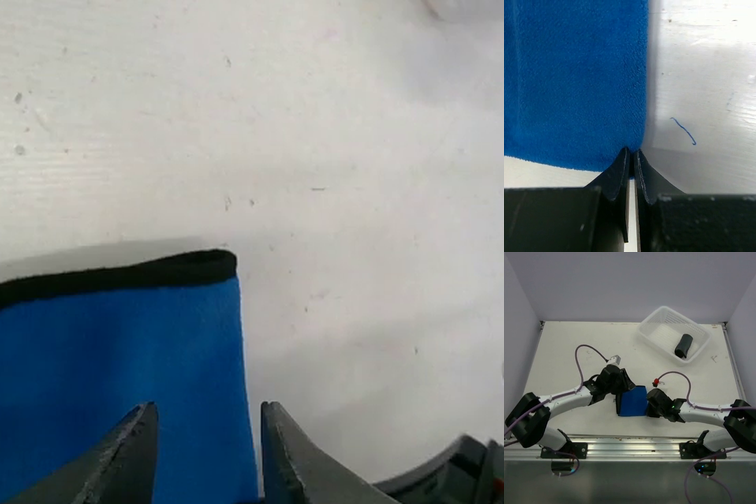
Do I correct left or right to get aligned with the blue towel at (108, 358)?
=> Going by the photo, left.
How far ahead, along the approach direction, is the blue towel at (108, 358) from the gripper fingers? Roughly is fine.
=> Something like 5 centimetres.
